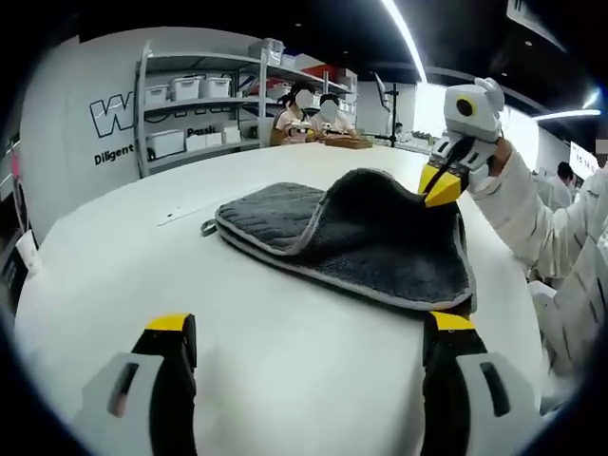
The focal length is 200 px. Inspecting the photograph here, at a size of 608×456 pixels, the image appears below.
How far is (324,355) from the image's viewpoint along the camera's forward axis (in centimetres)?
12.4

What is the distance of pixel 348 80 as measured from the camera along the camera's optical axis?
3881 millimetres

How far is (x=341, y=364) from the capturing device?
4.62 inches

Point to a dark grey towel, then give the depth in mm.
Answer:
(286, 218), 254 mm

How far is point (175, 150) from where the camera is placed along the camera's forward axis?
173.7cm

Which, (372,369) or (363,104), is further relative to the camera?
(363,104)

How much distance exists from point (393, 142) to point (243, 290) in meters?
2.20

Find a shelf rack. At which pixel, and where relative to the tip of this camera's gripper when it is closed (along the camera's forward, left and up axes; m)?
[200, 94], offset (1.479, 1.167, 1.511)

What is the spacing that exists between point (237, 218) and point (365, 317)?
0.619 feet

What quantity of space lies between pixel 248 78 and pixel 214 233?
128.89 inches

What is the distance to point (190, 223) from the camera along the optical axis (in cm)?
29.2

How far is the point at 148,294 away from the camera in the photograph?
0.15m

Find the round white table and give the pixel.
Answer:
(123, 275)

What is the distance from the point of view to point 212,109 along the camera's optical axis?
7.245 feet

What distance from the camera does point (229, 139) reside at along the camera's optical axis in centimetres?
227.6

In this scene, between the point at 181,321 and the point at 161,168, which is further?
the point at 161,168

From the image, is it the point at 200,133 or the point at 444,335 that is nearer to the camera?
the point at 444,335

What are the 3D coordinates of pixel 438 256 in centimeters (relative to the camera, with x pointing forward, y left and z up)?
(17.9, -13.8, -2.9)

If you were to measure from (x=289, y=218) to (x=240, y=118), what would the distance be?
9.980ft

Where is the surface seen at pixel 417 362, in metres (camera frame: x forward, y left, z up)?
(0.110, -0.083, -0.102)
